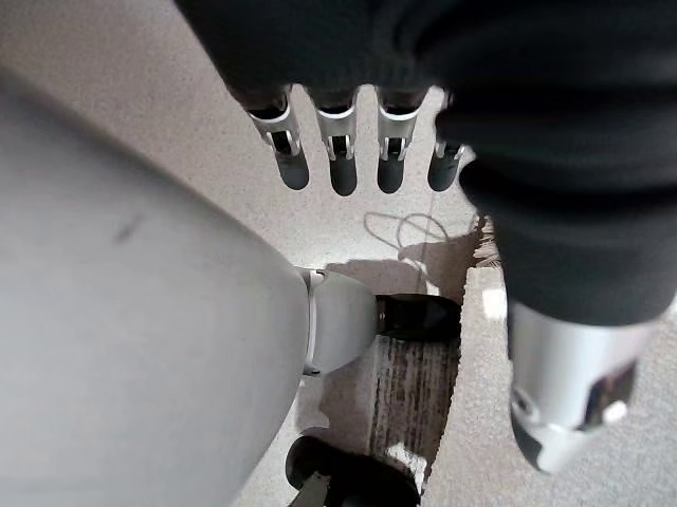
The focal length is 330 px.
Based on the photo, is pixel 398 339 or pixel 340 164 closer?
pixel 340 164

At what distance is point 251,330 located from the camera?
0.374 ft

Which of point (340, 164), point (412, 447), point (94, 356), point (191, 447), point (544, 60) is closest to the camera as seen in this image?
point (544, 60)

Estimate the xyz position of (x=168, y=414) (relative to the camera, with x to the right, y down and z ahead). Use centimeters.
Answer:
(-4.7, 3.8, 8.8)

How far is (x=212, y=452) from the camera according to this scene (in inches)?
4.07

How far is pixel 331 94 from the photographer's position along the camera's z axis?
0.13 meters

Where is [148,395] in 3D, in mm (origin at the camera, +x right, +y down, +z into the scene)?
(-49, 31, 83)

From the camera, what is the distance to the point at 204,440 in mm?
100

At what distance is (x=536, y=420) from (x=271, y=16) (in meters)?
0.12

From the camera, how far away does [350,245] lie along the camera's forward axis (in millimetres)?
562

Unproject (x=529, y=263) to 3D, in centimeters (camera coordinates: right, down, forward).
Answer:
(3.9, -0.2, 7.0)

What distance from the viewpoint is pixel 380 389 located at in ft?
1.73

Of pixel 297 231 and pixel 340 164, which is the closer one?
pixel 340 164

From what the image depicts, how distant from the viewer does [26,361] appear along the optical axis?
0.06 metres

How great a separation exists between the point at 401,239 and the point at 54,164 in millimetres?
507

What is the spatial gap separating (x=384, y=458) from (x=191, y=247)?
52.1 centimetres

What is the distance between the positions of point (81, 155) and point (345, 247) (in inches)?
19.32

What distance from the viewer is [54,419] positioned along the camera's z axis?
6.7 centimetres

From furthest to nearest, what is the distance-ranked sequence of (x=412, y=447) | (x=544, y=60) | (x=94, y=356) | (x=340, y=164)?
(x=412, y=447), (x=340, y=164), (x=94, y=356), (x=544, y=60)

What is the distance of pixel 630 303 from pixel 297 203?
0.55 meters

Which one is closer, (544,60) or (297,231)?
(544,60)

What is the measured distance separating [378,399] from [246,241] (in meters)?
0.46

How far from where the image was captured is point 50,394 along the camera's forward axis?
67 millimetres
